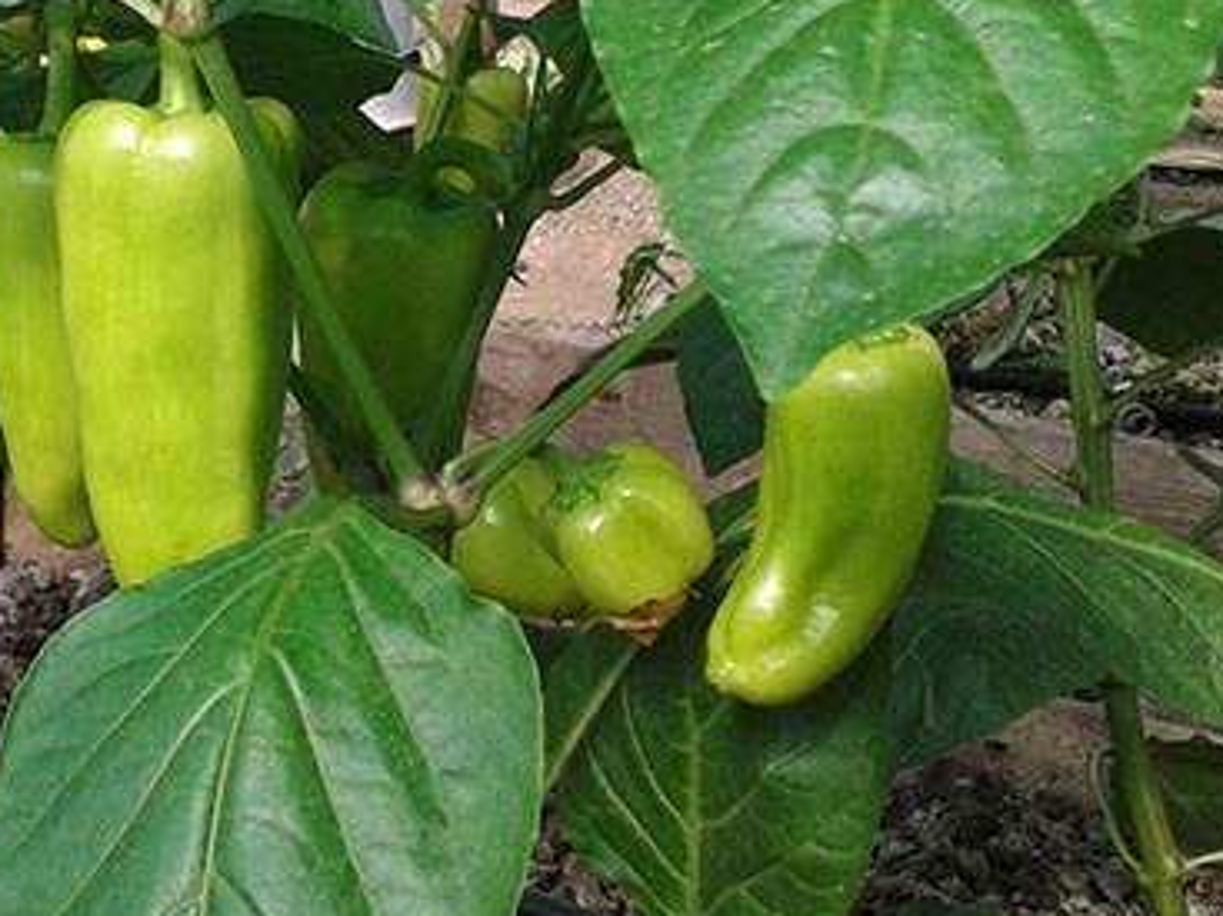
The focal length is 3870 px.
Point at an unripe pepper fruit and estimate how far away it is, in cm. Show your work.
Pixel: (28, 308)
Opposite edges: (54, 8), (54, 541)
Size in pixels = 541 − 8 = 533 px
Actual size ≈ 13.0 cm
Depth = focal length × actual size ÷ size in pixels = 3870 × 13.0 ÷ 533 = 94.4 cm
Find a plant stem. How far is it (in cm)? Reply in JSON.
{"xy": [1128, 701], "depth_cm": 111.8}
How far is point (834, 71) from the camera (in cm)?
67.3
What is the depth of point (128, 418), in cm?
87.2
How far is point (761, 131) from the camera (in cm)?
66.9
